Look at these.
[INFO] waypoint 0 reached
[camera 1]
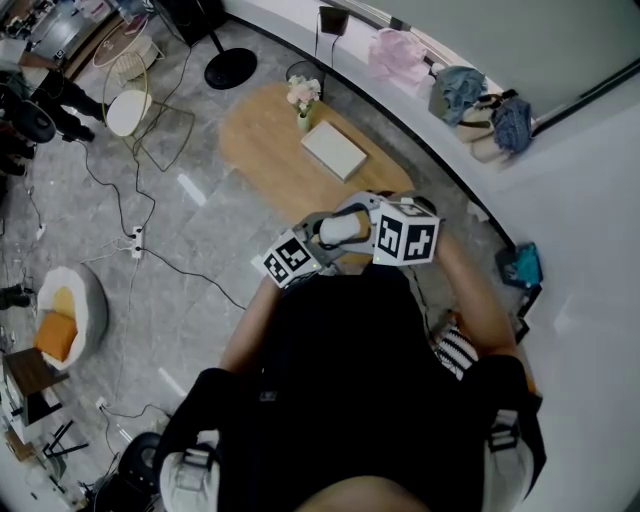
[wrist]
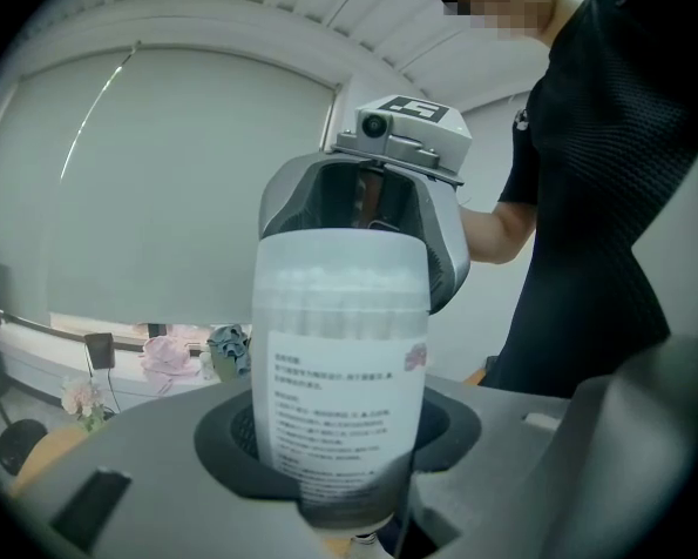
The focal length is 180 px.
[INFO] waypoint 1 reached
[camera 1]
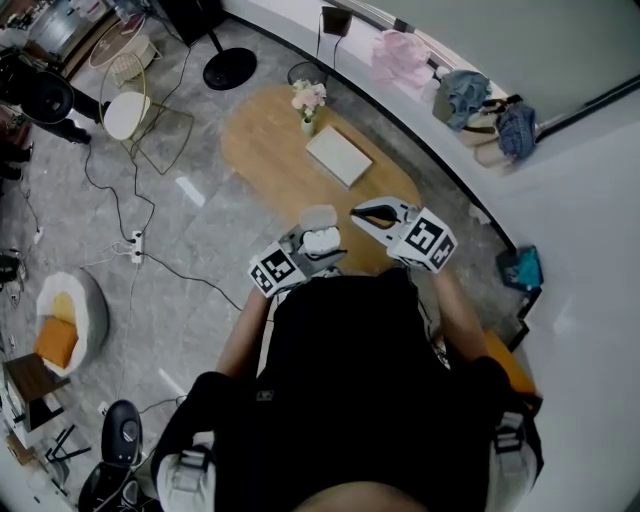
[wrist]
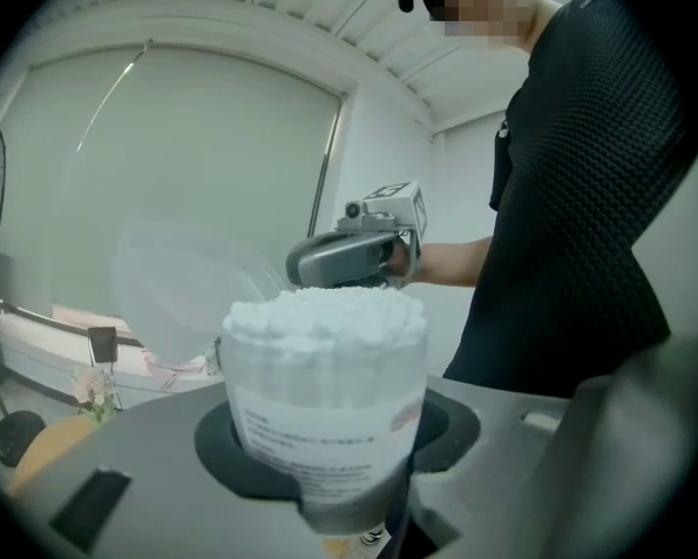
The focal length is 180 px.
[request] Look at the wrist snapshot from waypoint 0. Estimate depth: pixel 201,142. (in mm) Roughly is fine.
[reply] Pixel 201,142 sits 693 millimetres from the camera.
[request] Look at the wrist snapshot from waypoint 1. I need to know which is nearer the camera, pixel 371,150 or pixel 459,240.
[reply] Comparing pixel 371,150 with pixel 459,240, the nearer to the camera is pixel 371,150.
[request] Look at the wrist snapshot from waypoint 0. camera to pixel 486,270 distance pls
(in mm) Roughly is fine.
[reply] Seen from the camera, pixel 486,270 lies at a depth of 1171 millimetres.
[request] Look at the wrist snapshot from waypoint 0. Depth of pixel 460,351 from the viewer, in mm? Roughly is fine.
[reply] Seen from the camera, pixel 460,351 lies at a depth of 1253 millimetres.
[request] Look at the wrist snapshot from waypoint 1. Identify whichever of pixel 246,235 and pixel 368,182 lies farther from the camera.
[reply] Between pixel 246,235 and pixel 368,182, the more distant from the lens is pixel 368,182.
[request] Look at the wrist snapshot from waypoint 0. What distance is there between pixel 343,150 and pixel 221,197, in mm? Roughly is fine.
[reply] As the crow flies, pixel 343,150 to pixel 221,197 is 1092 millimetres.
